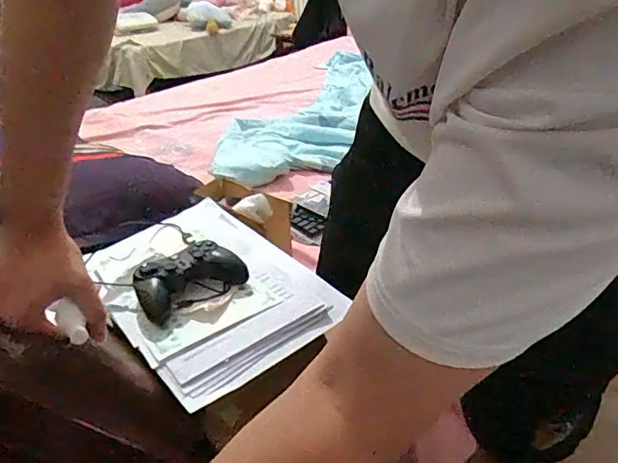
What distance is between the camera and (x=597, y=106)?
0.545 feet

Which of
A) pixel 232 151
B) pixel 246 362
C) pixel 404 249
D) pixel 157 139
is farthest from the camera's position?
pixel 157 139

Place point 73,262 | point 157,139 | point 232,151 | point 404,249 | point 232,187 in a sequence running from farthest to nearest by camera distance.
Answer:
point 157,139
point 232,151
point 232,187
point 73,262
point 404,249

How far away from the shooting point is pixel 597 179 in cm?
18.2

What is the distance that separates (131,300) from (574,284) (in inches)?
23.78

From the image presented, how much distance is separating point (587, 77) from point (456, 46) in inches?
2.35

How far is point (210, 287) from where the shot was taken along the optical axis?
69.4 centimetres

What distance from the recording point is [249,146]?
62.82 inches

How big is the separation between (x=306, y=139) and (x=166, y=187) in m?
0.560

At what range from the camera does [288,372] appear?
70.2 cm

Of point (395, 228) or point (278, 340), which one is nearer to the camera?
point (395, 228)

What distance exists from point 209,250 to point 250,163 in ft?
2.866

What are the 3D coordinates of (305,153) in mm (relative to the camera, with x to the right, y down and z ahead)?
(-12, -231, 1496)

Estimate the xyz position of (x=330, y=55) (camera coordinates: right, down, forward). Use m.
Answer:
(0.094, -0.763, 2.173)

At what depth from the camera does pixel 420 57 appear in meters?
0.235

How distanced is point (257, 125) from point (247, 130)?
54mm

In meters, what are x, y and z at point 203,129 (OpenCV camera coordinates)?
(-0.392, -0.379, 1.856)

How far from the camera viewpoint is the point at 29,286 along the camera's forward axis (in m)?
0.444

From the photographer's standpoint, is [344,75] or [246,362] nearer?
[246,362]

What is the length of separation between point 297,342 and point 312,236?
52.8 centimetres

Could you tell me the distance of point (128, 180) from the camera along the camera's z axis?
1.156 m

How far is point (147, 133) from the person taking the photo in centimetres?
178.4

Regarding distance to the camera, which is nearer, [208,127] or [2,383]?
[2,383]
